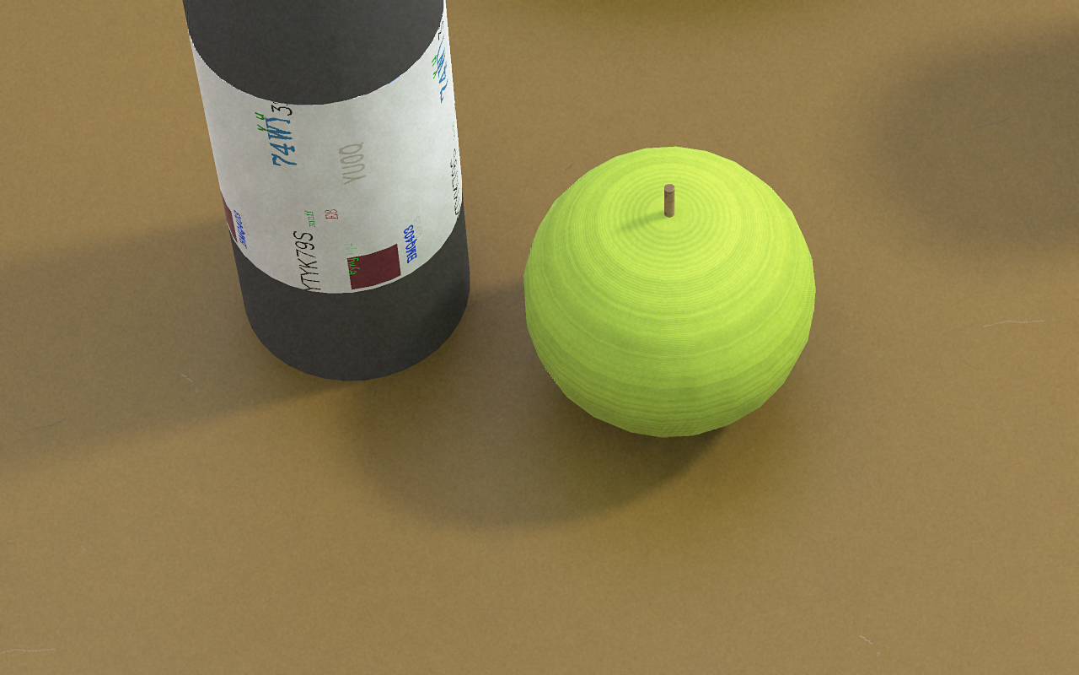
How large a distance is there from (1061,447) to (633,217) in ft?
0.421

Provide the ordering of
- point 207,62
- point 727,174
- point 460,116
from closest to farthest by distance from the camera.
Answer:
1. point 207,62
2. point 727,174
3. point 460,116

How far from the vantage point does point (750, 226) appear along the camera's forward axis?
729 mm

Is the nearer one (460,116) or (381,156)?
(381,156)

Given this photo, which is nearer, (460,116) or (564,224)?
(564,224)

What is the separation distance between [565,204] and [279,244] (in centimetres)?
7.0

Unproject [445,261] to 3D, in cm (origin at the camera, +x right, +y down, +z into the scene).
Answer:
(-2.4, -1.9, 76.3)

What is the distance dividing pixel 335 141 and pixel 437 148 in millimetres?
35

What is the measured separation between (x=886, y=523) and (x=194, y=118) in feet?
0.734

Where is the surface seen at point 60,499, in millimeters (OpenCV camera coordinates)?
(-121, 41, 766)

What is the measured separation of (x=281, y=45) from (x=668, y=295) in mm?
114

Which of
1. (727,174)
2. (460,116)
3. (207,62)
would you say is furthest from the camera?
(460,116)

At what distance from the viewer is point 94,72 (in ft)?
2.764

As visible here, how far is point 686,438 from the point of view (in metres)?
0.770

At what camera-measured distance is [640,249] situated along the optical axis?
2.372 ft

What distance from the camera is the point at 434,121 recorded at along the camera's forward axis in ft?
2.354

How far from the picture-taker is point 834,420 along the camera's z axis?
77.1cm

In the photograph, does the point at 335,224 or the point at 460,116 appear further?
the point at 460,116

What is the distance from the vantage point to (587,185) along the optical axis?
74.1cm

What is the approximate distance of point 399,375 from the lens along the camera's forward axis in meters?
0.783

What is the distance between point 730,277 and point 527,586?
3.68 inches

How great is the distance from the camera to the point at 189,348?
790 mm

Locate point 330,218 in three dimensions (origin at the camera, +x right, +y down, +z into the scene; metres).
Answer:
(-0.050, -0.028, 0.723)
